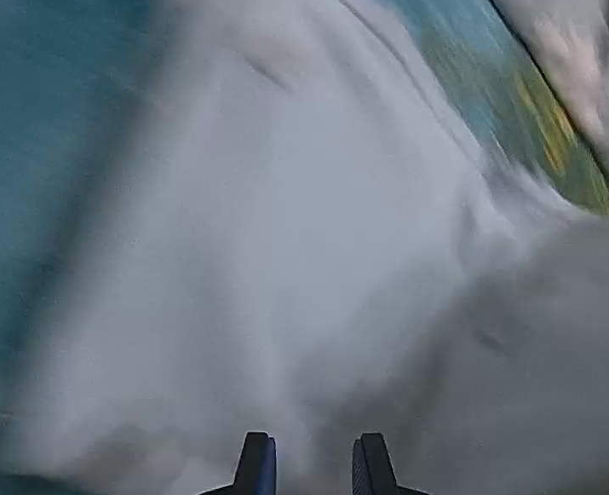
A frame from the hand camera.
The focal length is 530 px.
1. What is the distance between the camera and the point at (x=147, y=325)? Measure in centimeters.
17.0 cm
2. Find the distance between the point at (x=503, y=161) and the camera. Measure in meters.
0.323 m
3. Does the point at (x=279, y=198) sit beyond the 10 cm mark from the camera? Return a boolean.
true
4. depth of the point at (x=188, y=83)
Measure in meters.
0.187 m
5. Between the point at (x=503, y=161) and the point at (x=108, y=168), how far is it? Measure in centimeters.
25.1 cm
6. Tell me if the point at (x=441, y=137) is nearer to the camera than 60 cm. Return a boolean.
true
